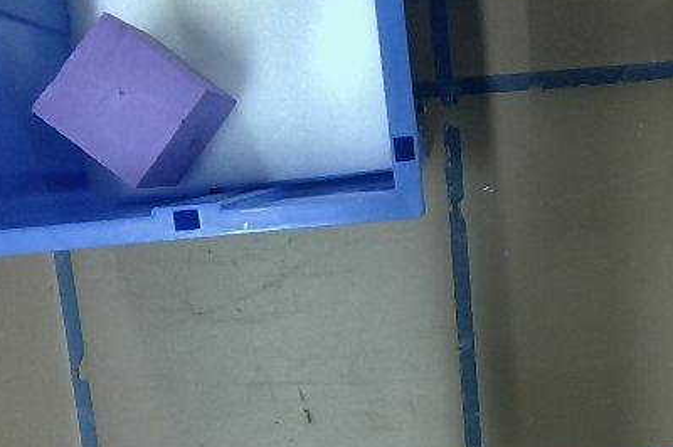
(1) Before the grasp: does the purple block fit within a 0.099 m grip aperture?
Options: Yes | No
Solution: Yes
